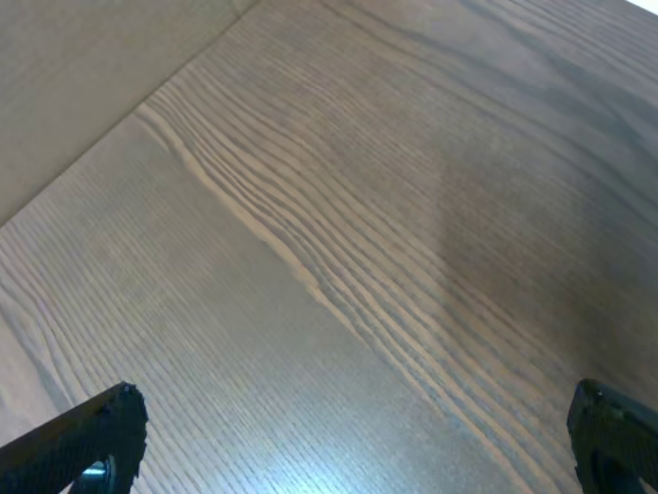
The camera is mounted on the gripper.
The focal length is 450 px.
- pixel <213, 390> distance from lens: 0.32 meters.
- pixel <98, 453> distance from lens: 0.09 meters.
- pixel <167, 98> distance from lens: 0.42 meters.
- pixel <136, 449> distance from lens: 0.10 meters.
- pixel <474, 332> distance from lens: 0.29 meters.
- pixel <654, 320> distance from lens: 0.27 meters.
